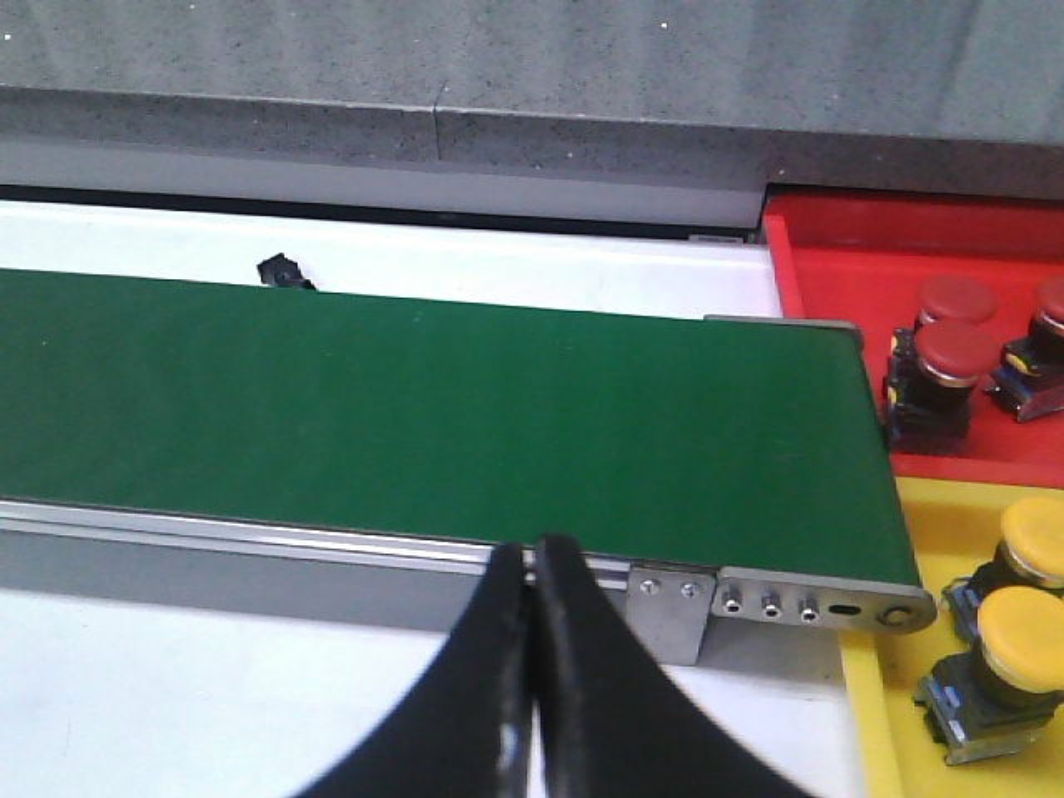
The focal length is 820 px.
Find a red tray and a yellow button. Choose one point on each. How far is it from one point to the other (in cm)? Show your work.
Red tray: pixel (855, 253), depth: about 57.3 cm
Yellow button: pixel (1021, 619), depth: about 28.8 cm
Gap across the image: about 18.0 cm
Depth gap = 57.3 - 28.8 = 28.5 cm
Total distance = sqrt(gap across the image^2 + depth gap^2) = sqrt(18.0^2 + 28.5^2) = 33.7 cm
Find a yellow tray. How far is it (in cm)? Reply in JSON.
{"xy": [955, 516], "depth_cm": 38.8}
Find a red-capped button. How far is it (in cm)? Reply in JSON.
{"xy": [958, 349], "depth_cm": 39.3}
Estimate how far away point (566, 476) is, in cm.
34.6
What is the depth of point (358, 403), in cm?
37.6
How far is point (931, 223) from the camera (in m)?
0.555
